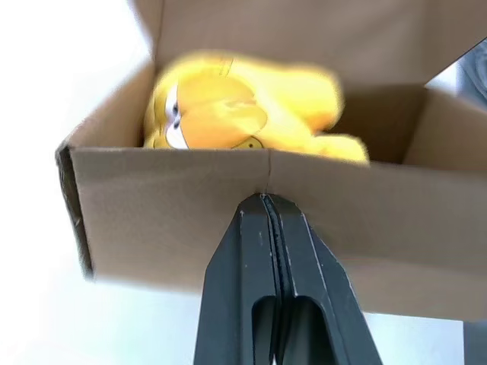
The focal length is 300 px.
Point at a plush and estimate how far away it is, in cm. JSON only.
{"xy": [214, 100], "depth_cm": 12.7}
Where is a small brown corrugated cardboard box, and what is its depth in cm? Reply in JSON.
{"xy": [403, 220], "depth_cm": 9.3}
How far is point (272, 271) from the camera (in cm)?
6.3
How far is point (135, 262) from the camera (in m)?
0.114
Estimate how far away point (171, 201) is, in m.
0.095
